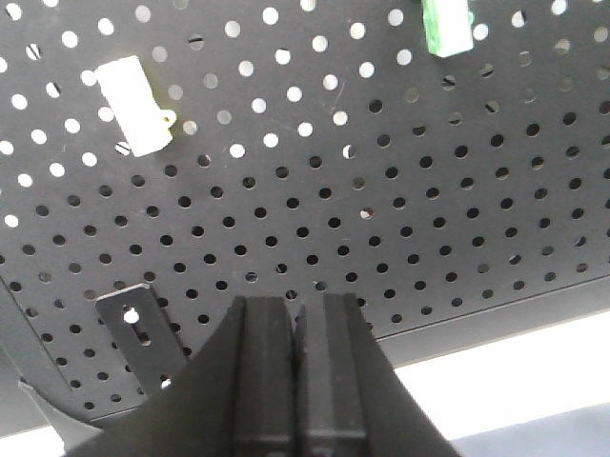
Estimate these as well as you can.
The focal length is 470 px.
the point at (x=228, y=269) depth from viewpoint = 22.8 cm
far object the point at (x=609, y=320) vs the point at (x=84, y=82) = The point at (x=609, y=320)
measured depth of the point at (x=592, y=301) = 24.1 cm
